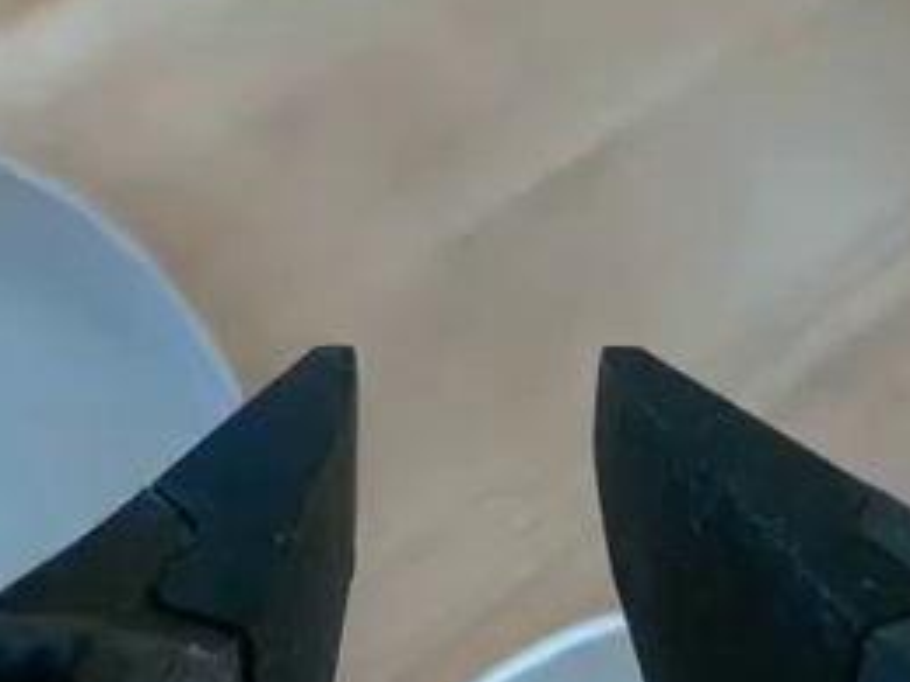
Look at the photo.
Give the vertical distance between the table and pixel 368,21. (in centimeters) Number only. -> 0.0
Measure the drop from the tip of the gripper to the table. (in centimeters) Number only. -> 12.9
